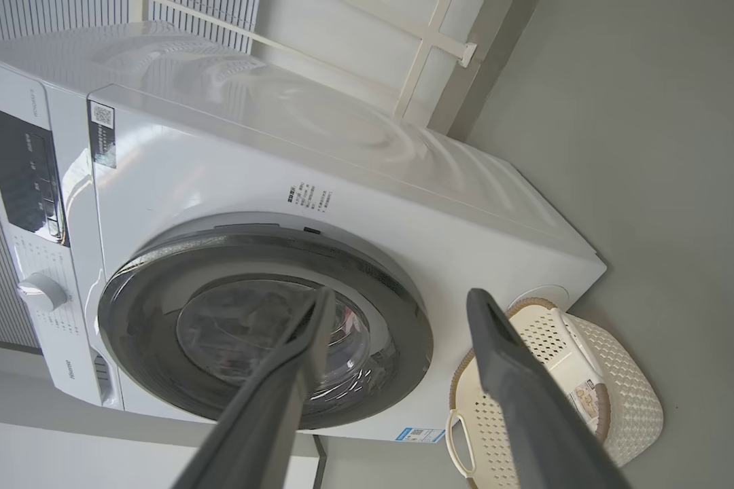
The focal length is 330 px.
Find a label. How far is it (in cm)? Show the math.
Location: (101, 114)
Opposite edges: (101, 104), (102, 165)
Span in pixels = sqrt((102 - 101)^2 + (165 - 104)^2) = 61 px
True span ≈ 6.3 cm
Depth = focal length * true span / span in pixels = 330 * 6.3 / 61 = 34.1 cm
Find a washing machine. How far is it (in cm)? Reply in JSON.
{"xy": [213, 189], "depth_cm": 37.3}
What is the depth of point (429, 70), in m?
1.121
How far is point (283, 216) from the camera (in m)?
0.396
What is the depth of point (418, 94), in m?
1.156
